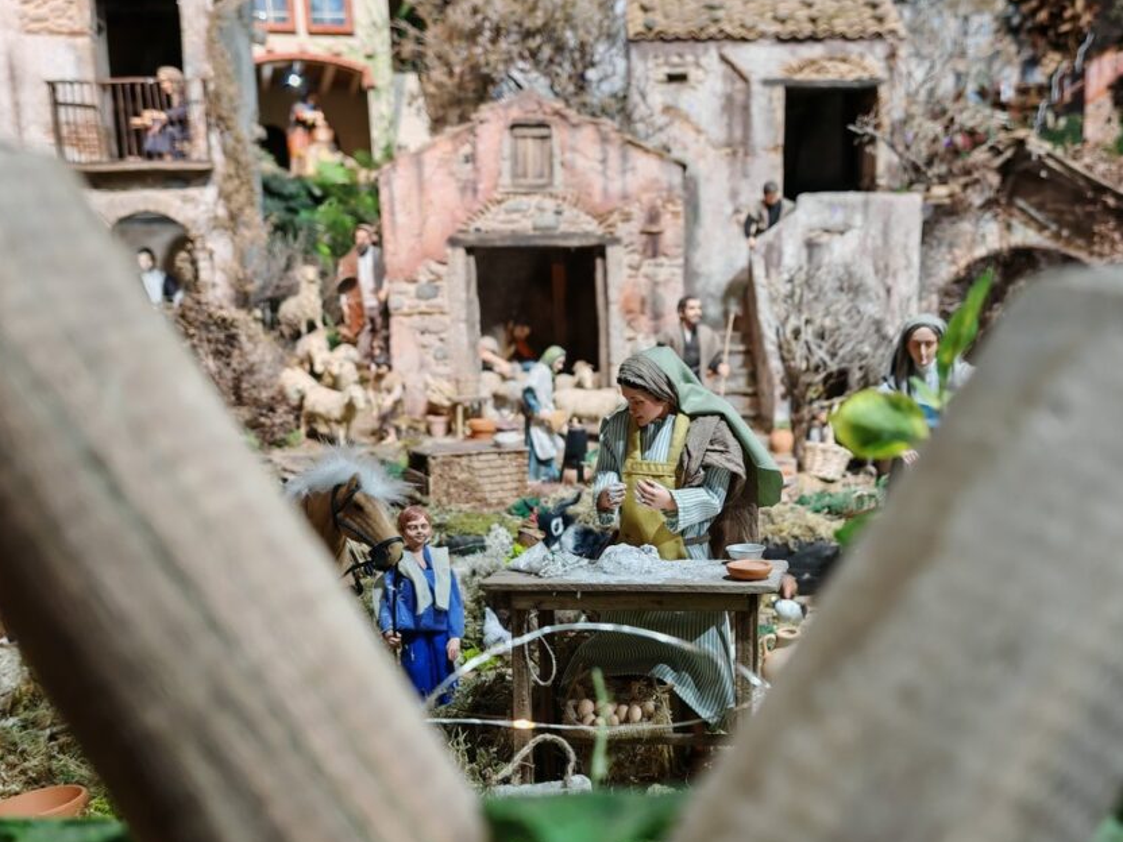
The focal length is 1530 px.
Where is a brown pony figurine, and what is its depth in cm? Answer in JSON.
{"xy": [351, 508], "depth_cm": 112.6}
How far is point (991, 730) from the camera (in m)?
0.453
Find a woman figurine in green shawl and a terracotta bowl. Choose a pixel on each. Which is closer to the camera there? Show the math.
Woman figurine in green shawl: at (678, 514), depth ≈ 107.1 cm
Terracotta bowl: at (42, 803), depth ≈ 91.4 cm
Depths: 91.4 < 107.1
Closer: terracotta bowl
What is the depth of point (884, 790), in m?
0.451
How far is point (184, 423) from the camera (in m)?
0.463
